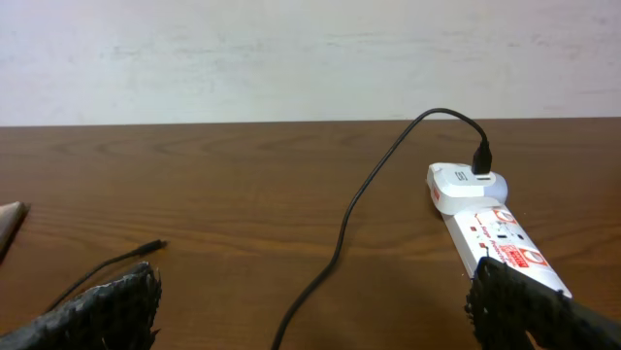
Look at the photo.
[request] whether pixel (28, 115) is farther from the viewer than pixel (239, 47)
[reply] Yes.
[request] In the actual world, pixel (593, 107) is how far from pixel (327, 230) in centimeters?
[reply] Approximately 56.7 cm.
[request] Compute the depth of pixel (593, 107) in camera coordinates. Use centimeters.
[reply] Approximately 56.3 cm.
[request] In three-dimensional space, how far apart are pixel (28, 115) and pixel (586, 319) in centimeters?
[reply] Approximately 90.2 cm.
[request] how far away is pixel (586, 319) from the camera in this shot
Use centimeters.
[reply] Approximately 6.2 cm.
[request] Estimate the distance between the camera and pixel (255, 218). Use centimeters.
[reply] Approximately 37.8 cm.
